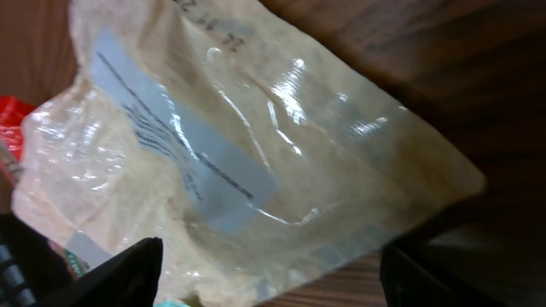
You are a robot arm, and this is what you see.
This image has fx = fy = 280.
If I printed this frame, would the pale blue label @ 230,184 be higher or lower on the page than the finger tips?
higher
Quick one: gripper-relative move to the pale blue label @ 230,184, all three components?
left: 1.3 cm; up: 2.5 cm; forward: 0.5 cm
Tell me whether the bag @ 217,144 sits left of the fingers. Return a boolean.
true
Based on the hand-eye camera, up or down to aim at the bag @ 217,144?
up
